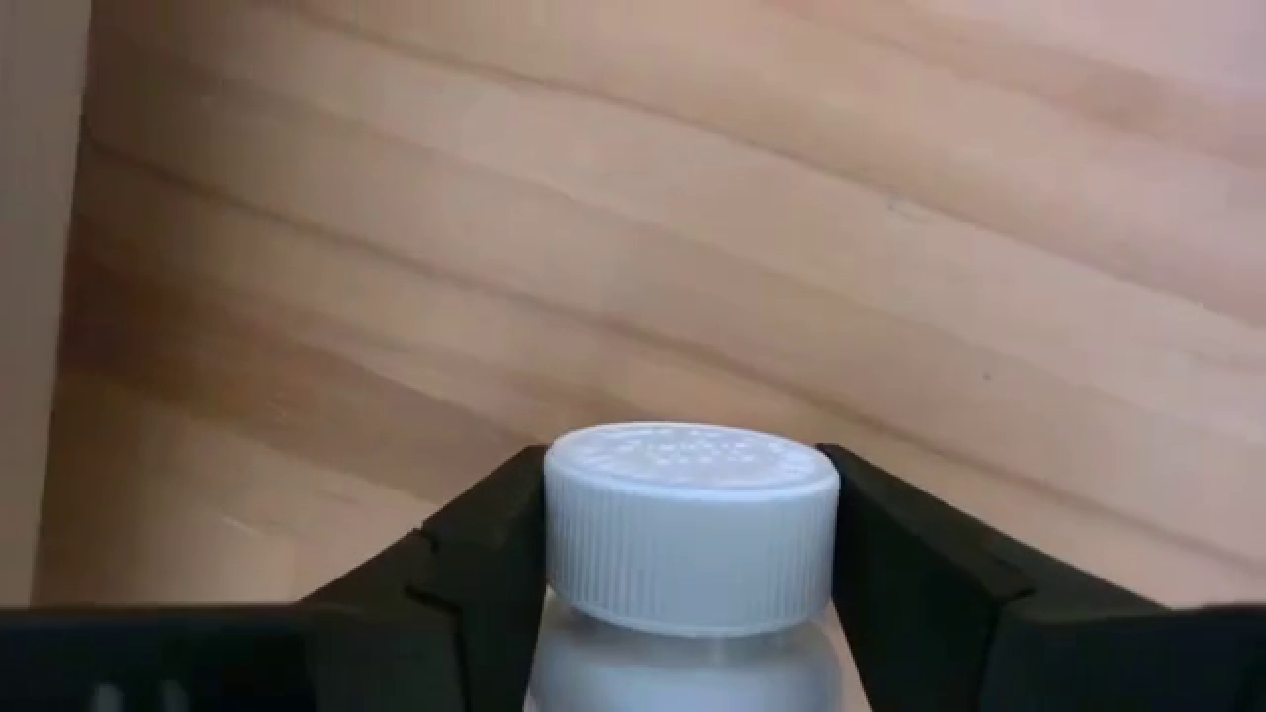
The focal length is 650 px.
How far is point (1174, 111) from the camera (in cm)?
9.8
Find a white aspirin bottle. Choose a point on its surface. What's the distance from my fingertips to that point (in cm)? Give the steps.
Where the fingertips would meet: at (690, 471), depth: about 10.9 cm
White aspirin bottle: at (687, 505), depth: about 7.8 cm
Forward = object depth - fingertip depth = 7.8 - 10.9 = -3.1 cm
Right of the fingertips: about -0.3 cm
Down from the fingertips: about -0.1 cm
Distance = sqrt(forward^2 + right^2 + down^2) = sqrt((-3.1)^2 + (-0.3)^2 + (-0.1)^2) = 3.1 cm
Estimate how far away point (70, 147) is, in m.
0.094
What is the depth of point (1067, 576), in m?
0.063
